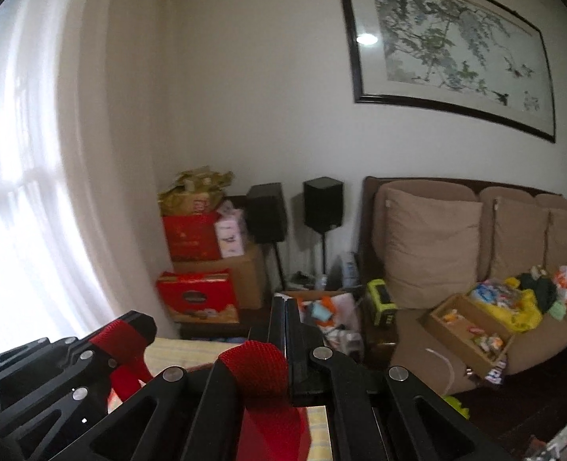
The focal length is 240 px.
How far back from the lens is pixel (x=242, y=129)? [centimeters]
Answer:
Roughly 114 cm
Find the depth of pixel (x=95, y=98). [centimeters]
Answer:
Roughly 49 cm
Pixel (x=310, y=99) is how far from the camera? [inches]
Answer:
Roughly 42 in
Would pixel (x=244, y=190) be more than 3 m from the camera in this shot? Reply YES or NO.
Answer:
NO
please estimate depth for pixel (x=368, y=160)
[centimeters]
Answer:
Roughly 116 cm
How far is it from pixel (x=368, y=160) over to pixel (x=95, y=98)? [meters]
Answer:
Roughly 1.21 m
